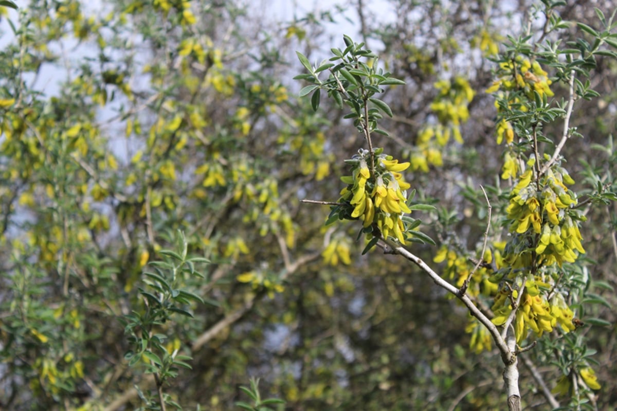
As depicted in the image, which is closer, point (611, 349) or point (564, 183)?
point (564, 183)

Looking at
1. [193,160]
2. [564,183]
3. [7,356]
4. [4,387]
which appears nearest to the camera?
[564,183]

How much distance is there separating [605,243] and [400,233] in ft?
8.99

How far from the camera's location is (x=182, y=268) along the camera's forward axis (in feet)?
6.74

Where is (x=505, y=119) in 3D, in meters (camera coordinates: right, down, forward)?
(0.63, -0.28, 1.96)

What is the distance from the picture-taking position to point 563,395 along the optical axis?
231cm

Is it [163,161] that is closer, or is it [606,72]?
[163,161]

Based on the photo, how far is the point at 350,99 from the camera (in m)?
1.58

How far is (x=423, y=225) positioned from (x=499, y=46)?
2360 millimetres

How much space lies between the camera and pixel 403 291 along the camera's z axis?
526 centimetres

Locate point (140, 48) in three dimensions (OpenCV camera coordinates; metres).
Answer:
(-1.44, -1.34, 5.21)

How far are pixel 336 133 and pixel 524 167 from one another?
2712mm

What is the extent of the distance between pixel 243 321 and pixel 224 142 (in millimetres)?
1941

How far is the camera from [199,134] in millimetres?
3961

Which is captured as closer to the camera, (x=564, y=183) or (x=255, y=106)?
(x=564, y=183)

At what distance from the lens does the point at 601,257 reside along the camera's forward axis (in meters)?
3.70

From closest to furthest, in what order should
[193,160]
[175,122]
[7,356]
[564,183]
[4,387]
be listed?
[564,183] → [7,356] → [175,122] → [4,387] → [193,160]

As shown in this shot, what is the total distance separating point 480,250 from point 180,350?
1.92 m

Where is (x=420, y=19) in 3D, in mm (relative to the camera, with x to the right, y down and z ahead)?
(767, -1267, 4156)

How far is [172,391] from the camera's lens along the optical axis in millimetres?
4453

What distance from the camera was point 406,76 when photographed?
4.39 meters

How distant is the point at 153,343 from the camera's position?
1981 mm

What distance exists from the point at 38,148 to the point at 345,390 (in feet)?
9.70
